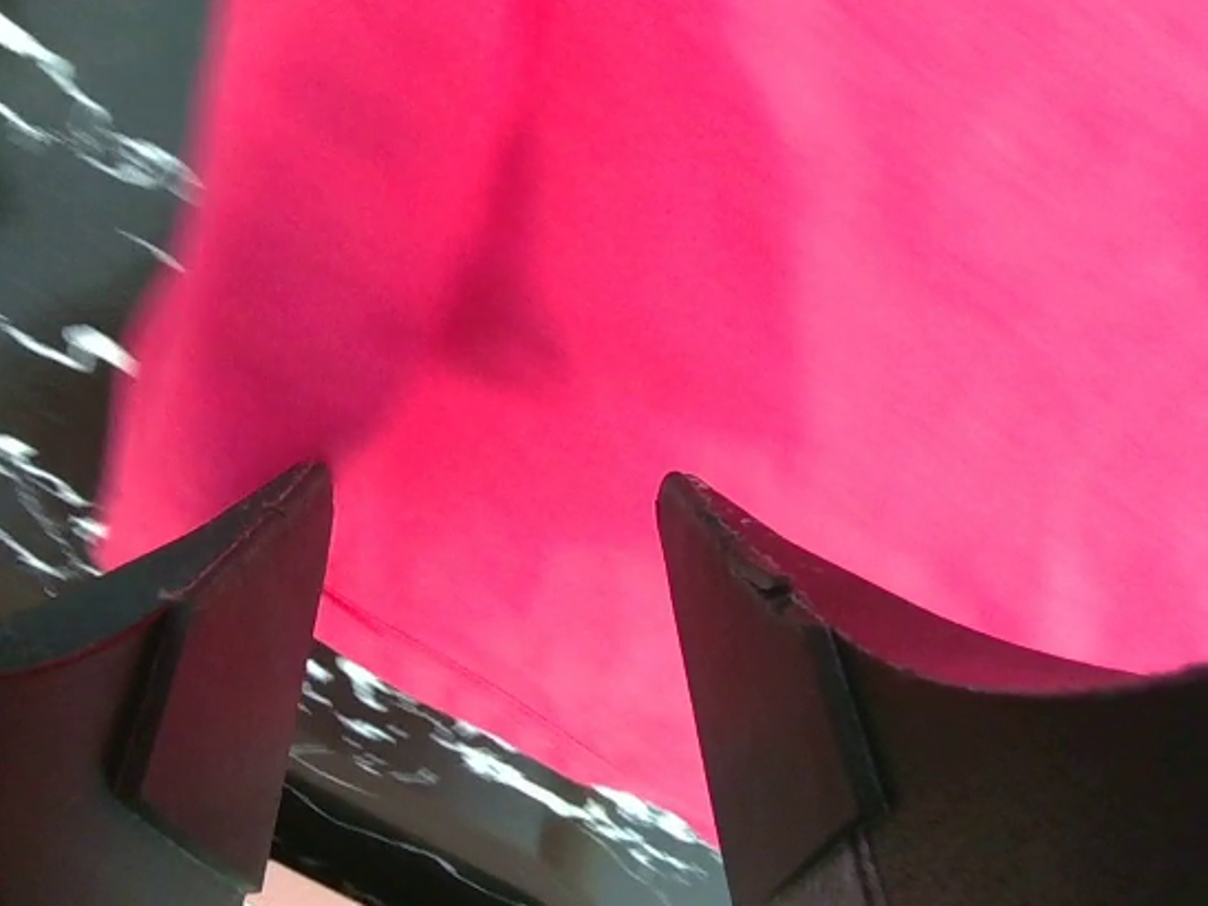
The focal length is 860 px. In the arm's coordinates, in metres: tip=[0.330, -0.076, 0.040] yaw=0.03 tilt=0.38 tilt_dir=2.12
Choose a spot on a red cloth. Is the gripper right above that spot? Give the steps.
Red cloth: pixel (763, 173)
Going straight down, the gripper lands at: (526, 402)
Gap right in the picture ≈ 0.039 m
Gap up in the picture ≈ 0.051 m
Picture right, in the arm's axes = (cos(yaw), sin(yaw)) = (cos(0.03), sin(0.03)) = (1.000, 0.030)
Picture up, in the arm's axes = (-sin(yaw), cos(yaw)) = (-0.030, 1.000)
Move = gap right × picture right + gap up × picture up = 0.039 × (1.000, 0.030) + 0.051 × (-0.030, 1.000) = (0.037, 0.052) m
Goal = tip + move = (0.330, -0.076) + (0.037, 0.052) = (0.367, -0.024) m
Length of the move = √(0.037² + 0.052²) = 0.064 m
Lined up (within 0.02 m)? 0.064 ≥ 0.02, so no
